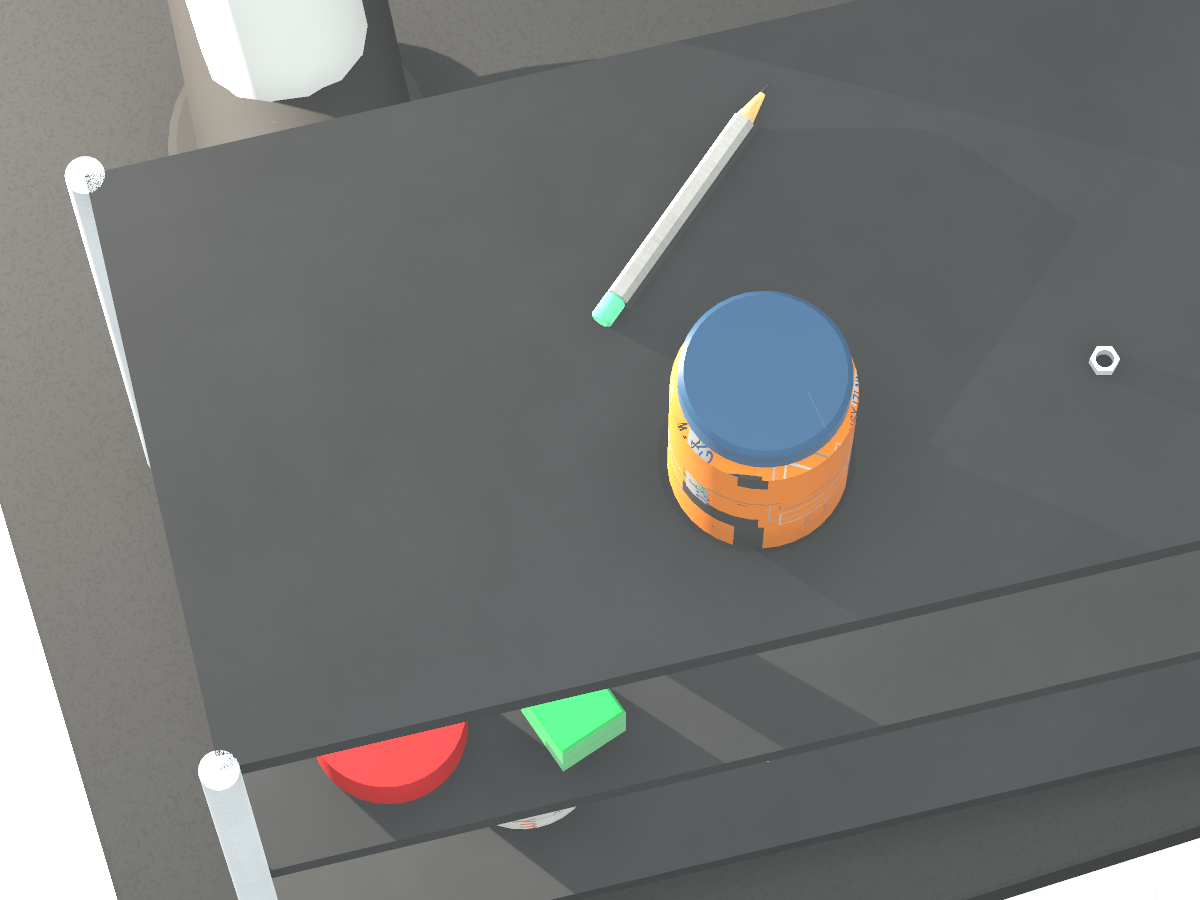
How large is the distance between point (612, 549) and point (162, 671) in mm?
402

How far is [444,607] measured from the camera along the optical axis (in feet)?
6.104

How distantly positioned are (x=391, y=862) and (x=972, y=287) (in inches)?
16.84

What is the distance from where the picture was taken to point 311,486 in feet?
6.150

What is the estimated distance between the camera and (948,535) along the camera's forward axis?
1868 millimetres

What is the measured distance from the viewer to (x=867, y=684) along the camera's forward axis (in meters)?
2.025

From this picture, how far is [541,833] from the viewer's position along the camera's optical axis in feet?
7.148

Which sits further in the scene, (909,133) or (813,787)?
(813,787)

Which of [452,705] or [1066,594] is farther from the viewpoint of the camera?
[1066,594]

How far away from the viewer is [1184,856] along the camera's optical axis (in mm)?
2875

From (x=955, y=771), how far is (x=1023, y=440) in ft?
1.108

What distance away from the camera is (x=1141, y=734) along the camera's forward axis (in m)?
2.191

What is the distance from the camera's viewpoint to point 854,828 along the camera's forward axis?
2.180 m

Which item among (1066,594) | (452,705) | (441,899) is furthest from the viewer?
(441,899)

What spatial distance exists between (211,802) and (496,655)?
0.117 m

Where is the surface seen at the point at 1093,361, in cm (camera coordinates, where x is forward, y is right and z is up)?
(188.3, 18.0, 3.2)

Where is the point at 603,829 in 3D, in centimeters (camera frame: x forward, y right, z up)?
(217.9, 0.1, -16.1)
